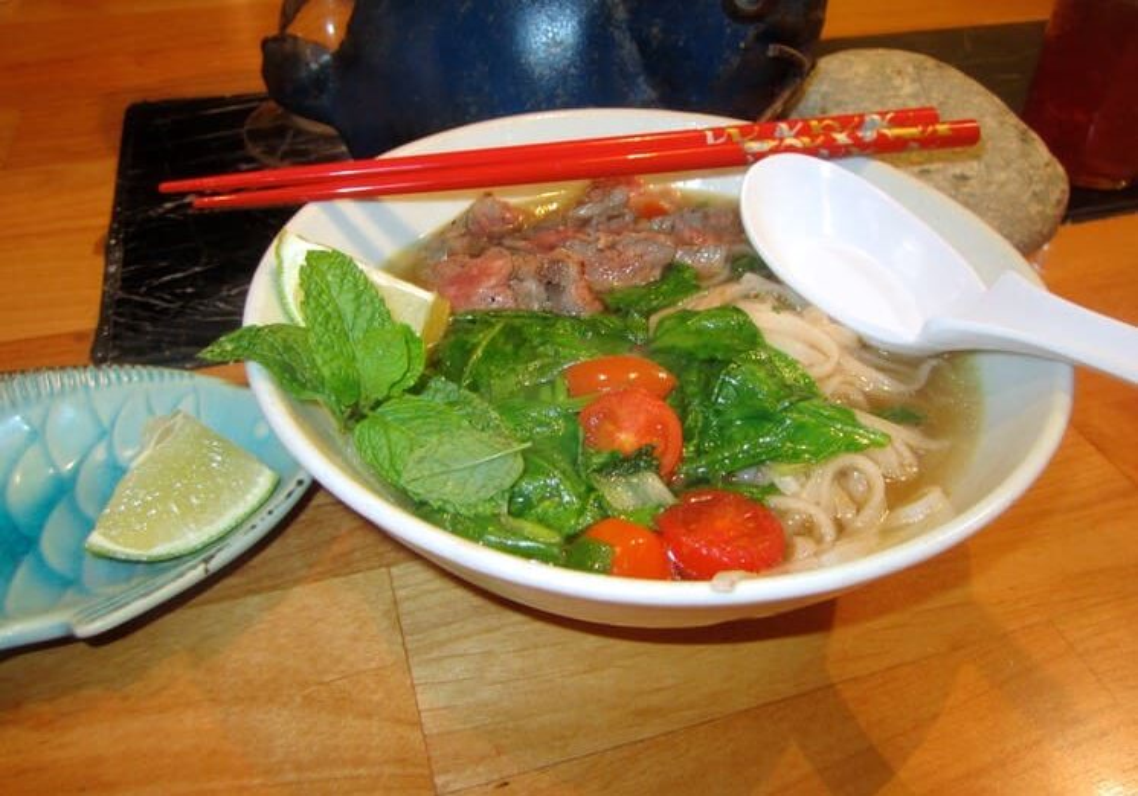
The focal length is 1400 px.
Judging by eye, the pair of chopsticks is 38.0 centimetres from the camera.
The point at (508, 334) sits 37.4 centimetres from the camera.
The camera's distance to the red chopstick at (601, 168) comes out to 38.1 centimetres.
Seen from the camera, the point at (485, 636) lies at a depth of 35.2 centimetres.
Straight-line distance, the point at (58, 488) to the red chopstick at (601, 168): 16.8 centimetres.
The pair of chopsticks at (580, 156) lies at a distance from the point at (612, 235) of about 5.0 centimetres.
